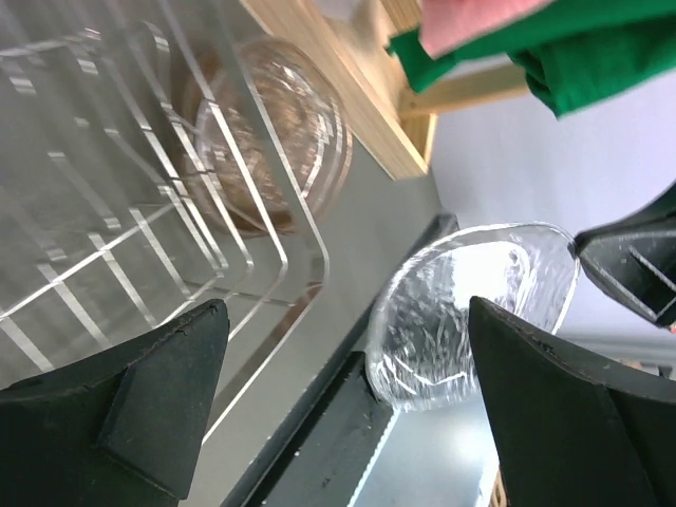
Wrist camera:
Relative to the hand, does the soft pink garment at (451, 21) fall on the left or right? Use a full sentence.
The soft pink garment at (451, 21) is positioned to the gripper's right.
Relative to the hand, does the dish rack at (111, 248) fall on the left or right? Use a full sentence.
The dish rack at (111, 248) is positioned to the gripper's left.
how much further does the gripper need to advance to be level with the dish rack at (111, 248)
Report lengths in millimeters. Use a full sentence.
Looking down the gripper's axis, the fingertips are behind the dish rack at (111, 248) by 95 mm.
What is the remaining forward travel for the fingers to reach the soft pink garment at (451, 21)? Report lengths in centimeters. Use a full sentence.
Moving straight along its axis, the tool tip reaches the level of the soft pink garment at (451, 21) after 24.7 cm.
